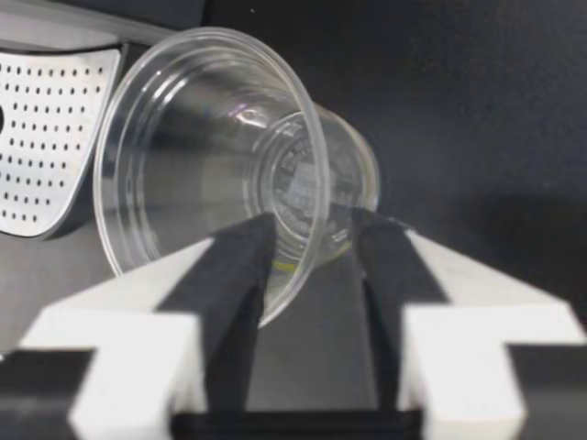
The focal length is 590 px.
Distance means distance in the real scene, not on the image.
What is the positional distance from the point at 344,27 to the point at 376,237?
146mm

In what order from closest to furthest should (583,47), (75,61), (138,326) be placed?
(138,326) → (583,47) → (75,61)

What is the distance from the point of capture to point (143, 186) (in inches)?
7.80

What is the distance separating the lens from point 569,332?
0.206 feet

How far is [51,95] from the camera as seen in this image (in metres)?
0.277

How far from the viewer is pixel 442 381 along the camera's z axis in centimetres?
5.6

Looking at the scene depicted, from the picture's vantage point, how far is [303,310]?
0.762ft

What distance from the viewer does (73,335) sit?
0.214 feet

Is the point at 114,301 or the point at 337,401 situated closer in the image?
the point at 114,301

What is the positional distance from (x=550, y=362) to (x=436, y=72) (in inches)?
6.33

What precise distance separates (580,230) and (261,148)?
11.0 cm

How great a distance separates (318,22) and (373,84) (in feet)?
0.118

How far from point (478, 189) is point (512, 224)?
0.016 metres

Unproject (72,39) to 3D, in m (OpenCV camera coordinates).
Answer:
(-0.091, -0.079, 0.243)

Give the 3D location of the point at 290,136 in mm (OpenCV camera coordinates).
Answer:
(0, -35, 218)

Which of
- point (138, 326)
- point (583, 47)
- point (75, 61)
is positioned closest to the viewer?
point (138, 326)

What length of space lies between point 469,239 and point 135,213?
112 mm

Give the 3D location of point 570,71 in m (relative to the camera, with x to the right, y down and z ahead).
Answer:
(0.085, -0.048, 0.177)

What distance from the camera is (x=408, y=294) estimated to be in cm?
7.2

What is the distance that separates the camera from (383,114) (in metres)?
0.213

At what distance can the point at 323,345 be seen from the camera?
22.7 centimetres

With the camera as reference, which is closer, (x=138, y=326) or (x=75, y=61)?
(x=138, y=326)

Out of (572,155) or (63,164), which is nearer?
(572,155)
